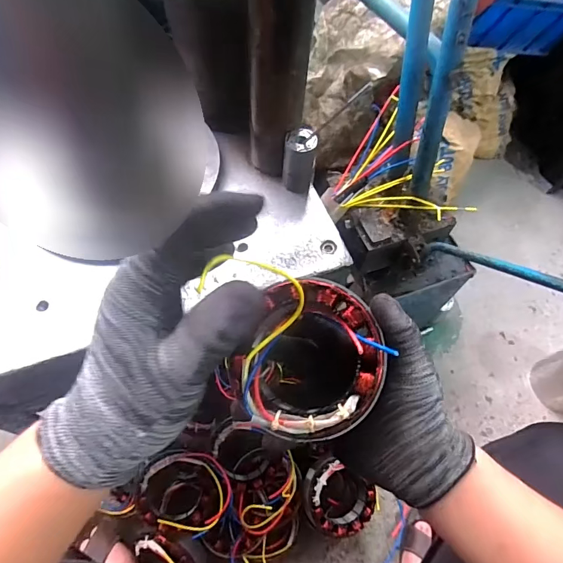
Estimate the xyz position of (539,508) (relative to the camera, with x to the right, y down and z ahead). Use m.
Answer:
(0.183, 0.160, 0.283)

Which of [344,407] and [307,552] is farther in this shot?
[307,552]

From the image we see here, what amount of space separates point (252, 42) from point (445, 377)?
74.8 cm

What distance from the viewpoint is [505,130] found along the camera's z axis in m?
1.149

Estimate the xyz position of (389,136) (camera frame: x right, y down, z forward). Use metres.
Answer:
(0.157, -0.210, 0.581)

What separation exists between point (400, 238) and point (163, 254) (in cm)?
47.6

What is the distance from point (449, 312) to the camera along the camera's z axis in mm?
940

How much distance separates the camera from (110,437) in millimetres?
199

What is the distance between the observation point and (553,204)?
3.698ft

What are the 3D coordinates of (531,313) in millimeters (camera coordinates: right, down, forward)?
(601, 77, 962)

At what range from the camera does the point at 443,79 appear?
43.6 centimetres

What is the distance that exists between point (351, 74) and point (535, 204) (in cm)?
79.4

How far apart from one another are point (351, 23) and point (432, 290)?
0.467m

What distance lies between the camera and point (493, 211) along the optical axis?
110.7cm

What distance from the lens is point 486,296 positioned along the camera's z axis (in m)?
0.981

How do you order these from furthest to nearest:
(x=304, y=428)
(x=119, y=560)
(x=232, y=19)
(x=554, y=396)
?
(x=554, y=396) → (x=119, y=560) → (x=232, y=19) → (x=304, y=428)

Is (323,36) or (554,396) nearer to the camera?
(323,36)

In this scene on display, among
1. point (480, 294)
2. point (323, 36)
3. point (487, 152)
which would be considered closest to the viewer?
point (323, 36)

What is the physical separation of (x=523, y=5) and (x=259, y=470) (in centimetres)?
102.4

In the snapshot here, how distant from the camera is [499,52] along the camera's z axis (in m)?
0.929

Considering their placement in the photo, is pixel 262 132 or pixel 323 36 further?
pixel 323 36

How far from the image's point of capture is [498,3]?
81.7 centimetres

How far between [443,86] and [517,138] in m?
0.997
